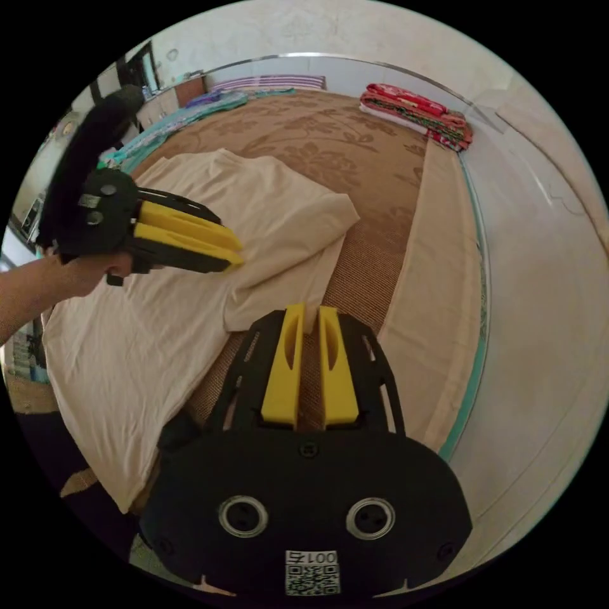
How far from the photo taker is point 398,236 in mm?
259

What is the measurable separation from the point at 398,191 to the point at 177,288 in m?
0.451

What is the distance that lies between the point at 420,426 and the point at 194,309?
337 mm

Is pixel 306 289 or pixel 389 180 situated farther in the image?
pixel 389 180

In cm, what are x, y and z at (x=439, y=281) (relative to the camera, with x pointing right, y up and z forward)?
(21.0, 4.6, 23.5)

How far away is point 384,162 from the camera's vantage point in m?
0.340

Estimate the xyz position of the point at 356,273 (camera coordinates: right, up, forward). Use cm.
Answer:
(6.9, 5.1, 23.7)

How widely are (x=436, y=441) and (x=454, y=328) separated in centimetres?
16.4

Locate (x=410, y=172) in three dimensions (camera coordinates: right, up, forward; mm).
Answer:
(270, 356, 333)

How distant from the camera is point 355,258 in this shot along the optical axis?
0.802 feet

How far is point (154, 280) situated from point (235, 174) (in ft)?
0.908

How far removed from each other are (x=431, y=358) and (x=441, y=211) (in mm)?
322

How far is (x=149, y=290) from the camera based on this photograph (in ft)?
0.745

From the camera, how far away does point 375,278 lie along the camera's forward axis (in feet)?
0.772

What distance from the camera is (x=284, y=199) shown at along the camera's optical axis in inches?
10.81

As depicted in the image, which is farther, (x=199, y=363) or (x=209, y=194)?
(x=209, y=194)

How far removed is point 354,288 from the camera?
0.752 feet

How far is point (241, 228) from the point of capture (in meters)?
0.254

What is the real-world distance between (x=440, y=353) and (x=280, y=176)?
415mm

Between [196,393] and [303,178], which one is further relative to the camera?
[303,178]

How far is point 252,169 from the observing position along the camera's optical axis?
1.007 feet
